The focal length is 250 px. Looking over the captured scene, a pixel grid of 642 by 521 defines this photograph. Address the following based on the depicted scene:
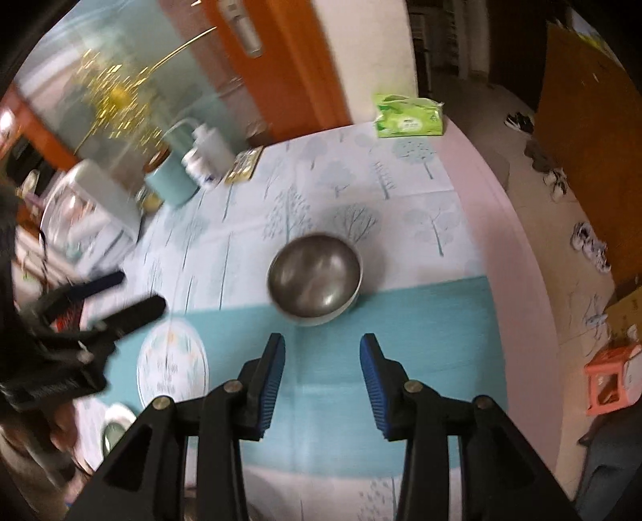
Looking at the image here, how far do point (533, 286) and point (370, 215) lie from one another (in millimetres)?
254

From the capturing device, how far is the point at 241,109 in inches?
17.81

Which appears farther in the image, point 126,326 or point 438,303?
point 438,303

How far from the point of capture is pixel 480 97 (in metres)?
1.500

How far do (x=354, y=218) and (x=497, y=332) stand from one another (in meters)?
0.249

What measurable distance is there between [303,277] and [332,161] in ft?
0.823

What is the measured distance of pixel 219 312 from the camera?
34.9 cm

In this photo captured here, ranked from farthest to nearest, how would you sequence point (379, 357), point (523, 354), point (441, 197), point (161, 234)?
1. point (161, 234)
2. point (441, 197)
3. point (523, 354)
4. point (379, 357)

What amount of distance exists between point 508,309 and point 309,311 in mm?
242

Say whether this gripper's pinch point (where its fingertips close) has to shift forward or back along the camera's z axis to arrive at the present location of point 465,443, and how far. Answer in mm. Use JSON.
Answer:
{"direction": "back", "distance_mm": 74}

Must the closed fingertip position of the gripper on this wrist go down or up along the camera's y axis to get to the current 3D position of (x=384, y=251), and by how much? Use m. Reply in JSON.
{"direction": "up", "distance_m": 0.069}

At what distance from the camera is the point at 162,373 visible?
1.093ft

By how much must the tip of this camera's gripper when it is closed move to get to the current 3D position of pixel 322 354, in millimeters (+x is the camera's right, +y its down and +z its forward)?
(-1, 58, 152)

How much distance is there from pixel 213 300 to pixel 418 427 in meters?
0.365

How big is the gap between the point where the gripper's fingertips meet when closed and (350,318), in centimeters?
16.5

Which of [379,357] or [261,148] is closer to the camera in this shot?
[379,357]

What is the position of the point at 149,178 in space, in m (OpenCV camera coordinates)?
(-0.394, -0.221, 0.424)

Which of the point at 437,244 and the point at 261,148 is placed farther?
the point at 261,148

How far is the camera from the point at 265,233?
38.7 centimetres

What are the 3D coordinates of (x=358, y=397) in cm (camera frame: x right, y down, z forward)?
(4.0, 13.6, 24.8)

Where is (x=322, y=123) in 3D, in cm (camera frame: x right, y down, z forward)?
(0.1, -33.6, 46.7)

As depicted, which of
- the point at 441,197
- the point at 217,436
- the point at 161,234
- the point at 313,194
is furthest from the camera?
the point at 161,234

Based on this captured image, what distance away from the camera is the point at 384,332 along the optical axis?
27.1 cm

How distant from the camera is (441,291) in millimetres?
270

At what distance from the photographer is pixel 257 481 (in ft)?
0.742

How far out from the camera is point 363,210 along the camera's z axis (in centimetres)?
35.1

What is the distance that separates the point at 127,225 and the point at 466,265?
71.9cm
